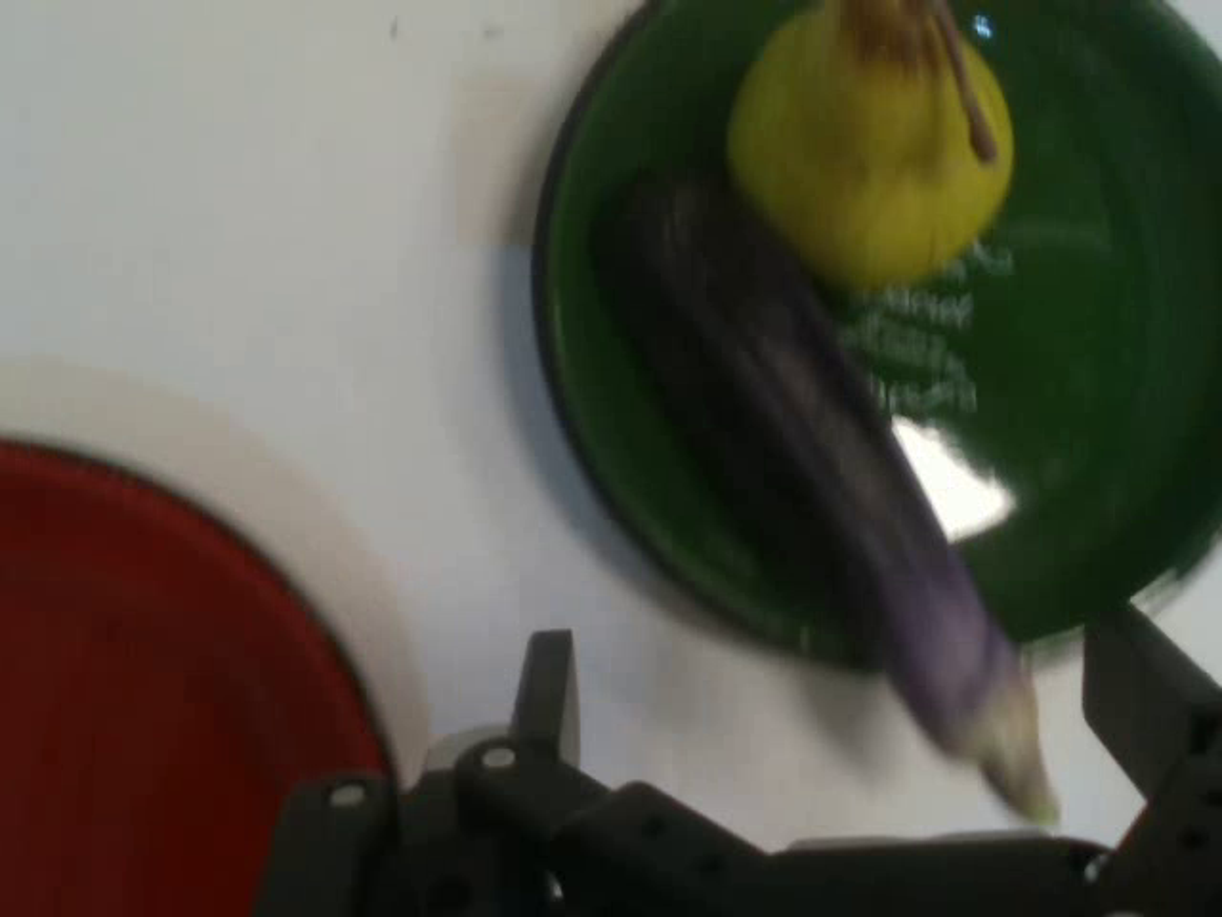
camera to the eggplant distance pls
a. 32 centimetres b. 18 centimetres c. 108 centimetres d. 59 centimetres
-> a
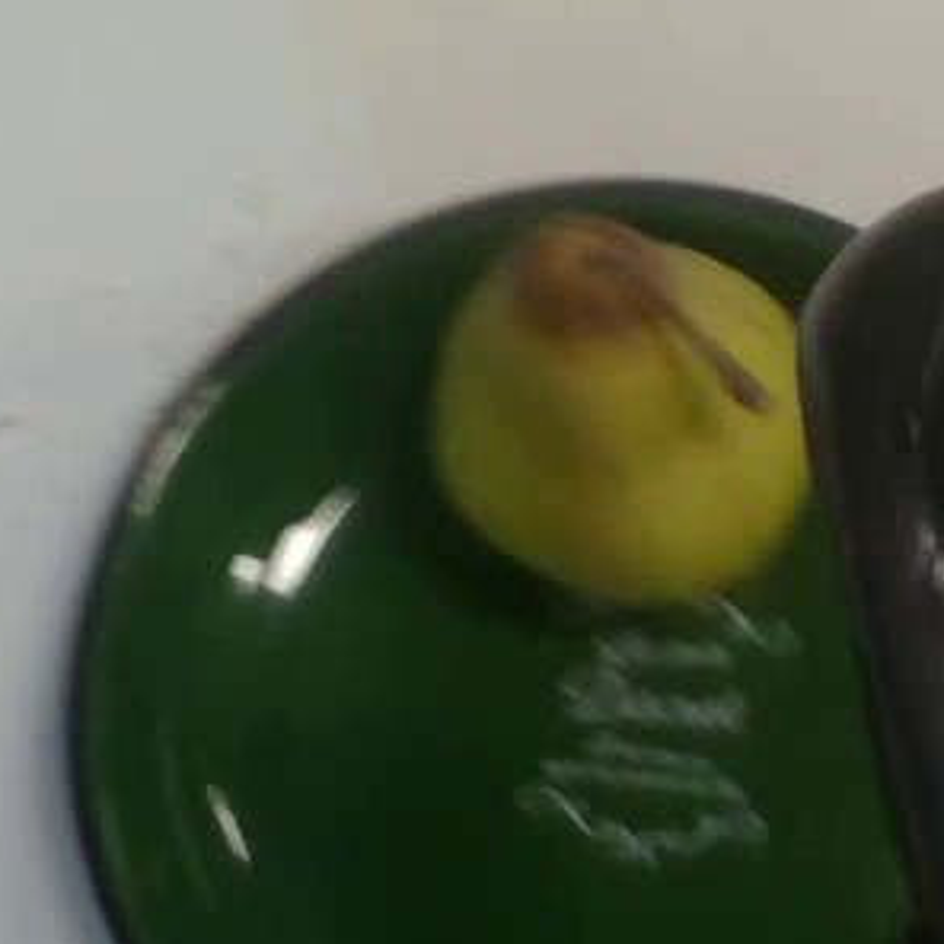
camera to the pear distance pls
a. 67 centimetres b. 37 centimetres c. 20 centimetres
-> b
